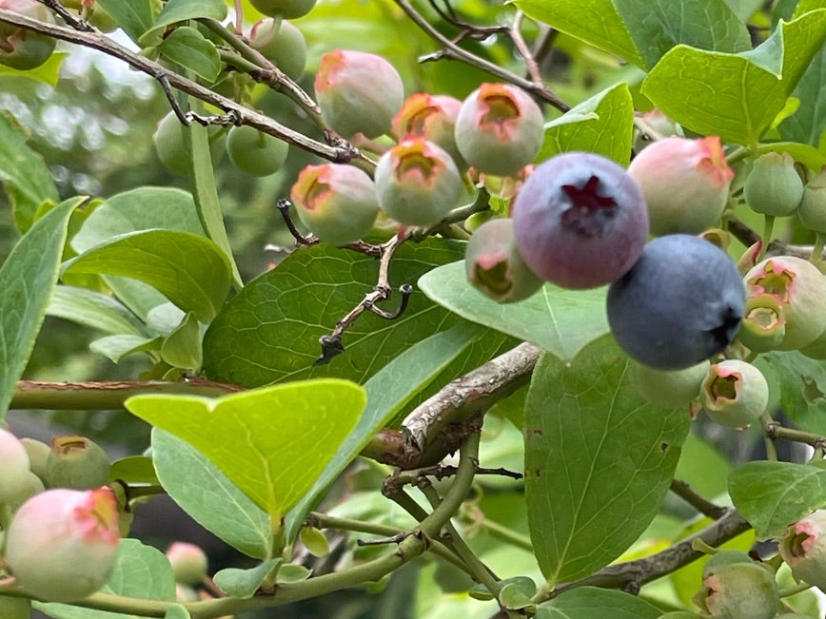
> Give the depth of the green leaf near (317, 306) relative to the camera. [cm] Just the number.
20.5
